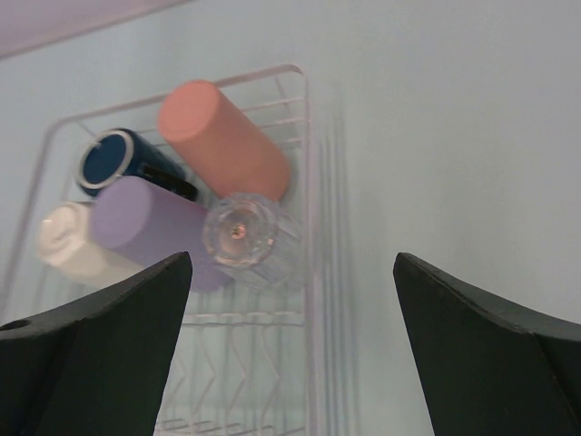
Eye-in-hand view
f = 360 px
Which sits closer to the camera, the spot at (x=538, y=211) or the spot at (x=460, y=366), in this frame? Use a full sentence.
Between the spot at (x=538, y=211) and the spot at (x=460, y=366), the one closer to the camera is the spot at (x=460, y=366).
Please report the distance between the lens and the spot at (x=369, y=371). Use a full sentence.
The spot at (x=369, y=371) has a depth from the camera of 31.8 centimeters.
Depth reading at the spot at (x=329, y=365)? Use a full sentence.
The spot at (x=329, y=365) is at a depth of 33.0 centimeters.
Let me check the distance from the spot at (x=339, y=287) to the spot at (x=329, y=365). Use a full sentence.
A string stretched from the spot at (x=339, y=287) to the spot at (x=329, y=365) would measure 7.3 centimeters.
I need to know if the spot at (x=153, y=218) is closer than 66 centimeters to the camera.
Yes
